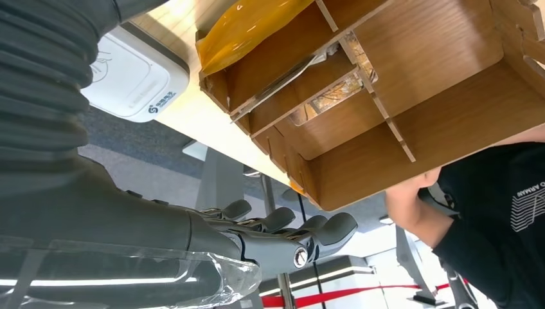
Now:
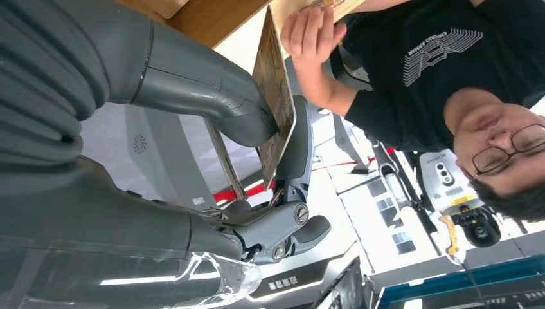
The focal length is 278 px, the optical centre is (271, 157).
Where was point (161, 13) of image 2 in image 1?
[296, 150]
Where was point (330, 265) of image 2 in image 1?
out of view
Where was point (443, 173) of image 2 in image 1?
out of view
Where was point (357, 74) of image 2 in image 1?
[442, 199]
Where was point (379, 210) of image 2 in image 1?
out of view
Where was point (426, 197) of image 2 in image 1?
out of view
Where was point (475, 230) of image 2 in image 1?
out of view
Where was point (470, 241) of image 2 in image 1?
out of view
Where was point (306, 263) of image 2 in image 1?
out of view
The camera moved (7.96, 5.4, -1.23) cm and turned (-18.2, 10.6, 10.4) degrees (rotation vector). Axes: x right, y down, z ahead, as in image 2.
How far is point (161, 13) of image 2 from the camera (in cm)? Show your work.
Match in image 1: (296, 150)
Lens distortion: small
With the camera's turn undone = (296, 150) rotated by (18.2, -10.6, -10.4) degrees = (234, 58)
Disparity in x = 234 - 161 = 73 px
Pixels from centre = 234 - 271 = -37 px
Depth = (focal length * move right - pixels from centre * move ahead) / disparity = (278 * 7.96 - (-37) * (-1.23)) / 73 = (2212.88 - 45.51) / 73 = 2167.37 / 73 = 29.7 cm
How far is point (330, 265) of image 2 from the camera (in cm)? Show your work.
Match in image 1: out of view, so can't triangulate
Estimated depth ≈ 535.8 cm
